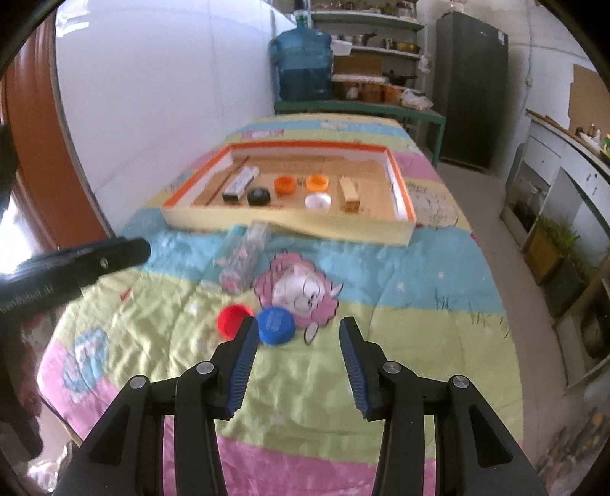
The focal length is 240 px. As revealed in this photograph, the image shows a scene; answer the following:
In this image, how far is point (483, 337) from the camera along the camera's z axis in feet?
0.497

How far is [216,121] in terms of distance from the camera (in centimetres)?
51.6

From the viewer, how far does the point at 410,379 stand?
0.221ft

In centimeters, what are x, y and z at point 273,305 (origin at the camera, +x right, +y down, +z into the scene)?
(-2.3, 3.6, 19.3)

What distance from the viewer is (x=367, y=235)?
0.231 metres

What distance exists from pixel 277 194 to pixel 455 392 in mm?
298

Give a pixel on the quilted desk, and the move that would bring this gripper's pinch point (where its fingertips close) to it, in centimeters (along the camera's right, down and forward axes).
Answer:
(381, 325), offset (6.3, 1.4, 4.4)

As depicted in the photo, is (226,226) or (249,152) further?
(249,152)

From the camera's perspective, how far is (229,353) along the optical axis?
3.41 inches

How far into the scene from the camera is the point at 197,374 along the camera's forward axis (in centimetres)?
7.0

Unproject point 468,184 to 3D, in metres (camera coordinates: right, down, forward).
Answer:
(1.313, -0.605, 1.422)

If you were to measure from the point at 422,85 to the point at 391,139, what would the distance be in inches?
68.34

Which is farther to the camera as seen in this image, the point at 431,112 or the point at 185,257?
the point at 431,112

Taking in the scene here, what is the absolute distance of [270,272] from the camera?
21.6 cm

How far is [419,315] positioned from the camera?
176mm

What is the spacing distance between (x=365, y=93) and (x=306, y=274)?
108.5 centimetres

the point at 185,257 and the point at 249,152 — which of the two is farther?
the point at 249,152

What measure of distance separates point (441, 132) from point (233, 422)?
123.6 cm
